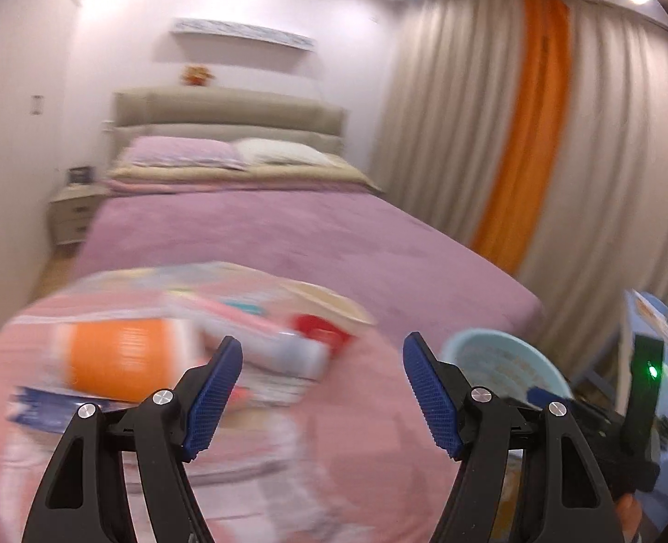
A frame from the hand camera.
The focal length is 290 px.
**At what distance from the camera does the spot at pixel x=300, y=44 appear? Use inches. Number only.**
68.1

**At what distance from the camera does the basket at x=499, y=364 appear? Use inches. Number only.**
17.9

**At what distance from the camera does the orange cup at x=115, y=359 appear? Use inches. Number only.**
5.7

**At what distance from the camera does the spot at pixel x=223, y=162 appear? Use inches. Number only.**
55.6

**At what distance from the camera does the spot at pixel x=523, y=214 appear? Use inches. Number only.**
59.3

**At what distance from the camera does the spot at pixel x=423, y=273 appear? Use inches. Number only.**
39.2

